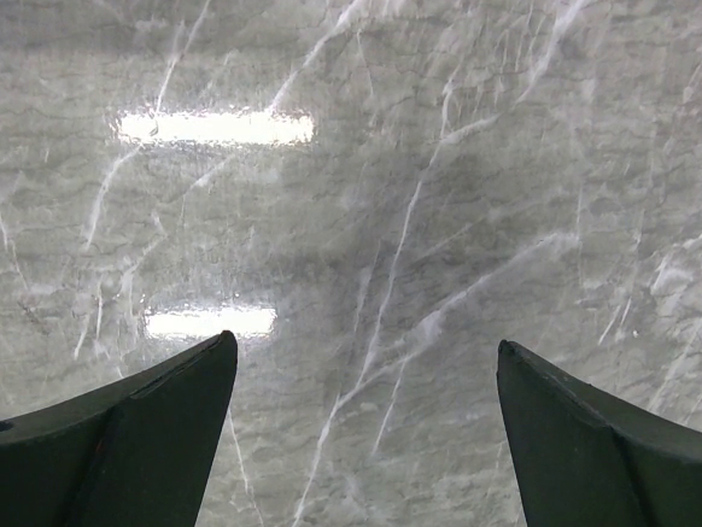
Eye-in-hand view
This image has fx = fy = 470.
Counting only the direction the gripper points, the marble is ahead of the jaw tips by 4.1 in.
The off-center distance of the marble from the gripper centerline is 0.2 in right.
